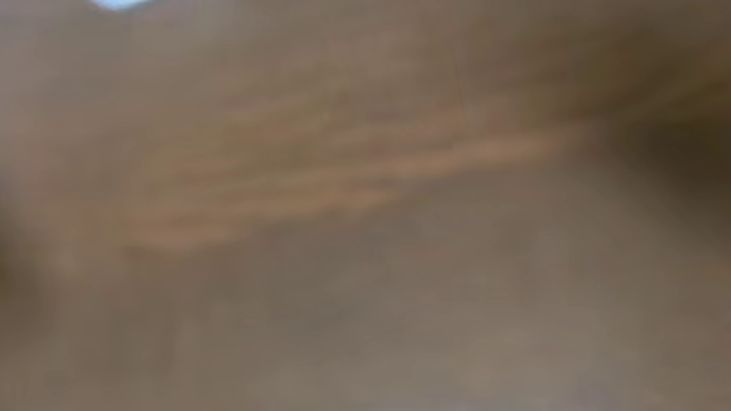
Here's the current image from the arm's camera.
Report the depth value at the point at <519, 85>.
40.0cm

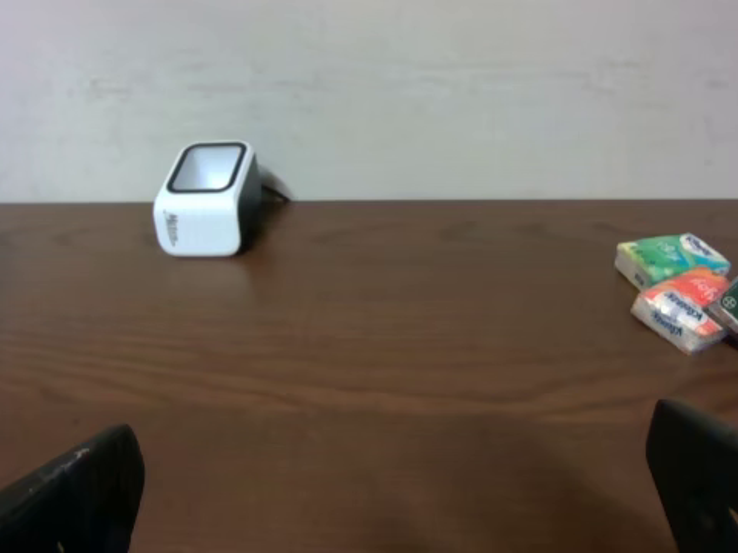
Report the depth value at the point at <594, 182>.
57.5cm

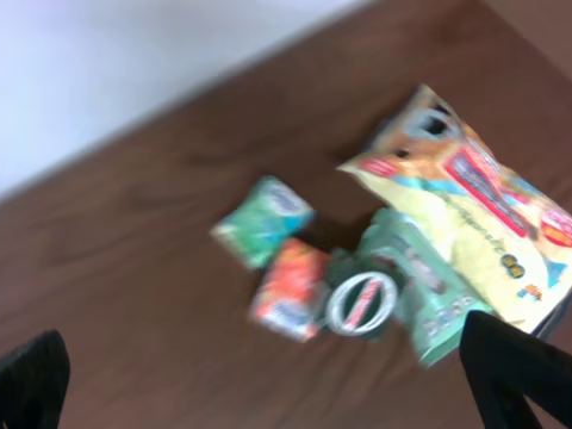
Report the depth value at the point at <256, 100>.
43.1cm

